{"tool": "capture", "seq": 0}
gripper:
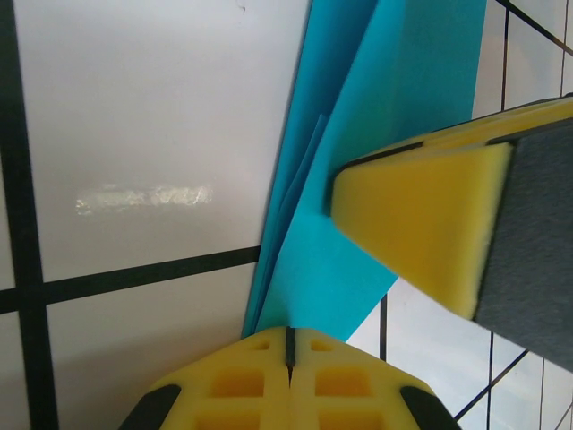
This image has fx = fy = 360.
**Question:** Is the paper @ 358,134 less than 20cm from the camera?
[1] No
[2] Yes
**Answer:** 2

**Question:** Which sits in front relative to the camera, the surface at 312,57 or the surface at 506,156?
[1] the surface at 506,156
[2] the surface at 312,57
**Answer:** 1

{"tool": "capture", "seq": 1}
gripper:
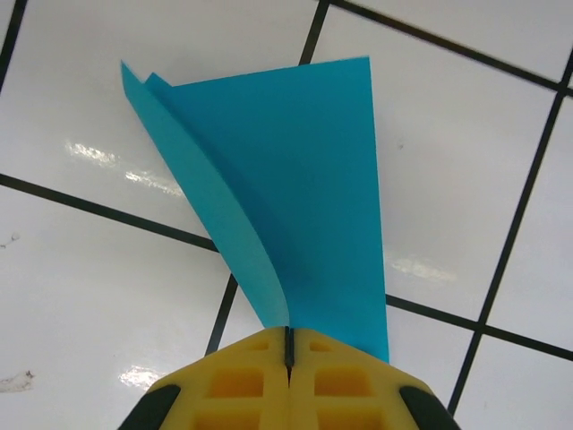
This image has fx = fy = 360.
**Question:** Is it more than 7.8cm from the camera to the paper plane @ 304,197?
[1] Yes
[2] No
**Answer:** 1

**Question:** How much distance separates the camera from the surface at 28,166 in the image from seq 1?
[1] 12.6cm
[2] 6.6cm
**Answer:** 1

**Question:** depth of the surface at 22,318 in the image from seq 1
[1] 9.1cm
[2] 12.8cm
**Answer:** 2

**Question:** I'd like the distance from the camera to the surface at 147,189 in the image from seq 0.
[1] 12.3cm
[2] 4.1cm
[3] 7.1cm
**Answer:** 3

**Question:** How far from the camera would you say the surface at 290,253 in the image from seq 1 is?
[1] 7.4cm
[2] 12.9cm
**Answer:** 2

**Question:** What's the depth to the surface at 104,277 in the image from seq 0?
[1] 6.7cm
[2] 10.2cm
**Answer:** 1

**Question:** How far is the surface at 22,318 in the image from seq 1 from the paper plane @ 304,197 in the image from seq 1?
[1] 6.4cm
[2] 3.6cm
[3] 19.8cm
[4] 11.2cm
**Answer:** 4

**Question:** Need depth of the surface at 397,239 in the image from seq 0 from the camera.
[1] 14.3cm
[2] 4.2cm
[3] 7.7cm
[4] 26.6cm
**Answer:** 3

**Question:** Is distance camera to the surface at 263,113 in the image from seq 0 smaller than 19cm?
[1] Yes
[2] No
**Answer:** 1

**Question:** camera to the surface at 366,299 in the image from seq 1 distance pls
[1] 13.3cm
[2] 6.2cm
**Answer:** 1

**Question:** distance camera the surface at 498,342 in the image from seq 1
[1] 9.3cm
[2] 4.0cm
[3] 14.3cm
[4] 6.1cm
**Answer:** 3

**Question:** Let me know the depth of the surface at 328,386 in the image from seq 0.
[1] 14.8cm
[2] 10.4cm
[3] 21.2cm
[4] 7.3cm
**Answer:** 4

